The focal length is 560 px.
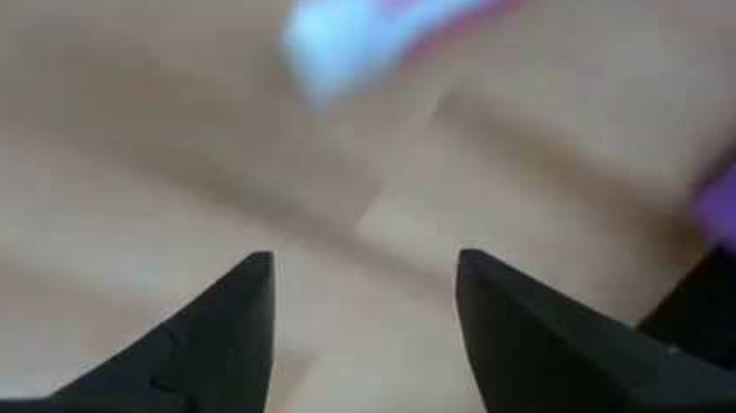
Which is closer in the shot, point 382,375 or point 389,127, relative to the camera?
point 389,127

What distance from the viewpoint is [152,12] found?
10.5 centimetres

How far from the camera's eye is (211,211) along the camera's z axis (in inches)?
5.13

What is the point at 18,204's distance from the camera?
4.85 inches

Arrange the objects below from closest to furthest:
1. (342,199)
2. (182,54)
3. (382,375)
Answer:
(182,54) < (342,199) < (382,375)

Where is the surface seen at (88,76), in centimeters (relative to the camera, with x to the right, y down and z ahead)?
(-5.7, -2.7, 11.0)

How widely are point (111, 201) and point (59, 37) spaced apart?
0.125 ft

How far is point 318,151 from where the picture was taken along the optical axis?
125mm

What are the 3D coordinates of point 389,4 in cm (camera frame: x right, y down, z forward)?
(0.4, -3.5, 9.6)

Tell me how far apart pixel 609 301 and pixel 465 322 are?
7.2 centimetres

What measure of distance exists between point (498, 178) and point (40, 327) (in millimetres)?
123

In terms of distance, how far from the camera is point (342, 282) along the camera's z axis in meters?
0.14

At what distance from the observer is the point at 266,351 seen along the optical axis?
95mm

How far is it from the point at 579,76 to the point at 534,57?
0.037ft

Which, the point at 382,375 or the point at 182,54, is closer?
the point at 182,54

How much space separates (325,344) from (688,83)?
0.11 m

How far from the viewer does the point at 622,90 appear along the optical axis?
0.13 m

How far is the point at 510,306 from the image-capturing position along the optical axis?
8.5cm

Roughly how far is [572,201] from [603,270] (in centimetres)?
2.5

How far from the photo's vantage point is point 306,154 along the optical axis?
0.12 metres

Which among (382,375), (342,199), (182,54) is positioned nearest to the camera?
(182,54)

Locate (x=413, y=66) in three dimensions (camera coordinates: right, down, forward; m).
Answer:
(0.009, -0.029, 0.118)

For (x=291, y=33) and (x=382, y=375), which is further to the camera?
(x=382, y=375)
